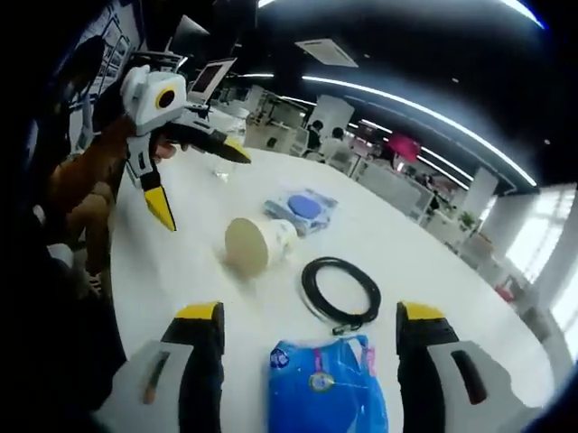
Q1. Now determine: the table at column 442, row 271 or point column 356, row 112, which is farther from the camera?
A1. Point column 356, row 112

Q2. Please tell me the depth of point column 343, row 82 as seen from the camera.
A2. 3.66 m

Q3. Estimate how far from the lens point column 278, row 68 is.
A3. 3.95 m

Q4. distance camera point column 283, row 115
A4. 4.68 m

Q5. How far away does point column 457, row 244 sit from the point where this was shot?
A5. 2.48 m

